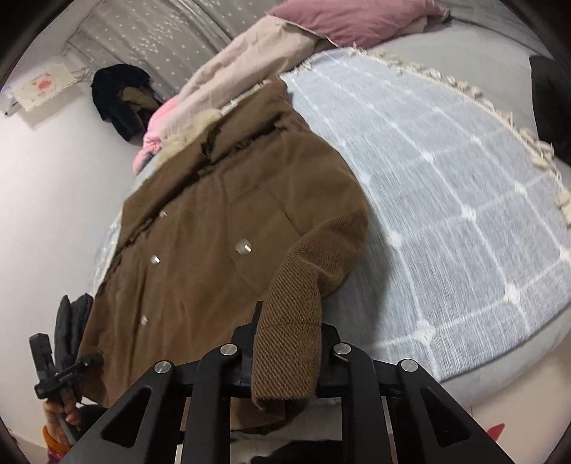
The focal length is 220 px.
<question>depth of the spot at (379,313)
[millimeters]</question>
<answer>134 millimeters.</answer>
<question>In this picture, how far from the camera is the spot at (423,207) in millimeters?</question>
<answer>150 millimeters.</answer>
<question>The spot at (447,331) is it farther from camera than the spot at (430,95)?</question>
<answer>No.</answer>
